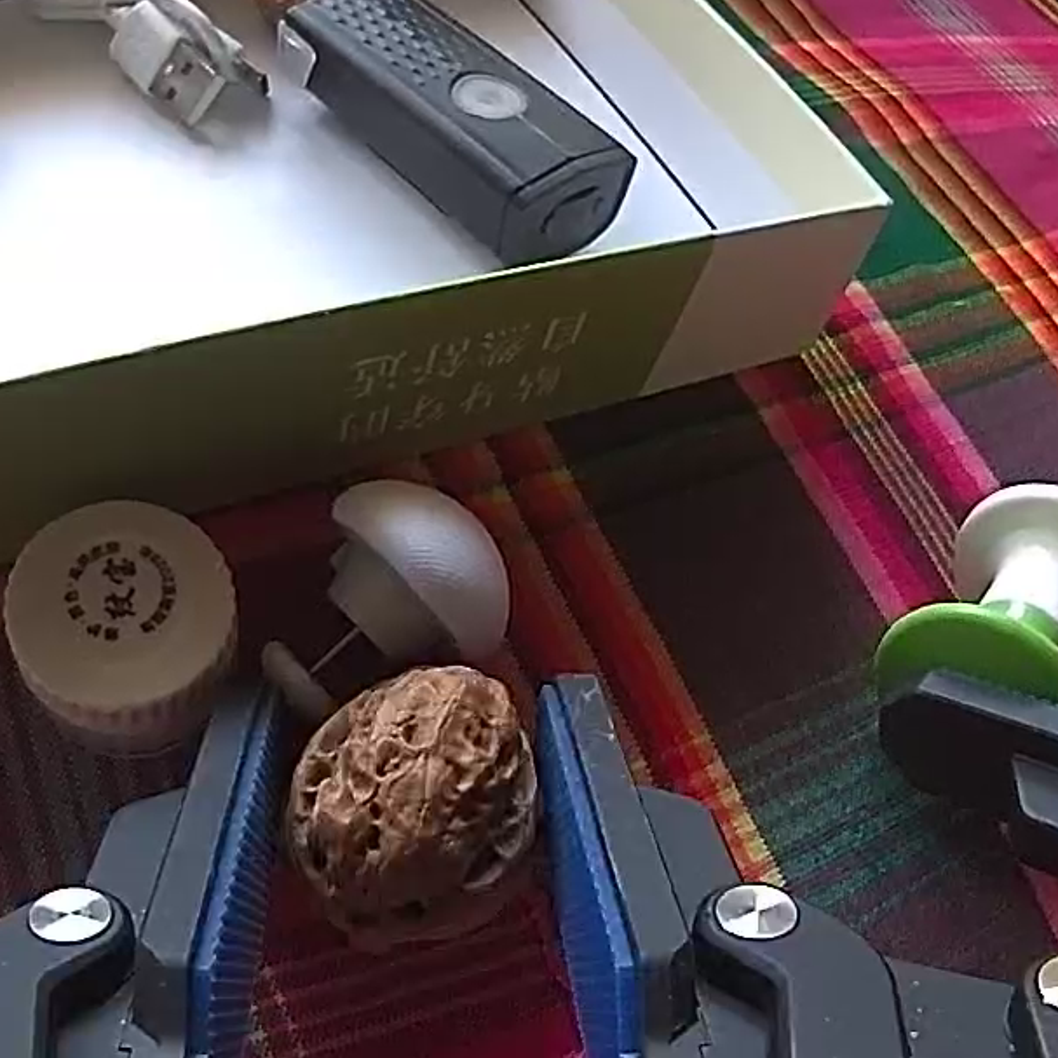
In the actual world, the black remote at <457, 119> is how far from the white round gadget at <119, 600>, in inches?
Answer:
About 3.7 in
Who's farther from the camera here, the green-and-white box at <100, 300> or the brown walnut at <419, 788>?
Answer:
The green-and-white box
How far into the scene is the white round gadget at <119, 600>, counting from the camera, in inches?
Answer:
About 4.6 in
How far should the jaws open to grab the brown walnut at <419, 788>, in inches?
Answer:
About 1.0 in
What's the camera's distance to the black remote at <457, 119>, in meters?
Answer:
About 0.167 m
